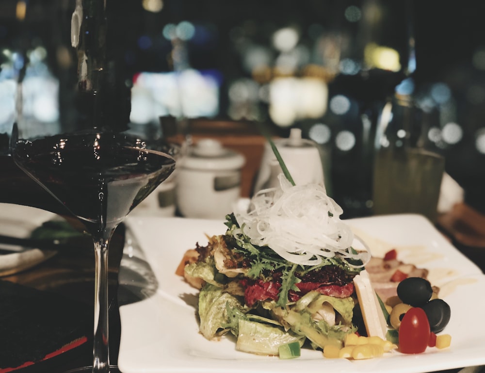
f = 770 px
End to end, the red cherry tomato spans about 29 millimetres.
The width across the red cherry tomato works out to 19 millimetres.
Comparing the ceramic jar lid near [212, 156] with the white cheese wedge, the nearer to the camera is the white cheese wedge.
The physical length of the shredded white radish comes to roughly 91 millimetres.
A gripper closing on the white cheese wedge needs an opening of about 12 millimetres.
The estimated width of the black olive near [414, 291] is 20 millimetres.
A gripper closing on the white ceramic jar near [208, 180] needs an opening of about 75 millimetres.
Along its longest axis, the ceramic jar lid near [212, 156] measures 57 millimetres.
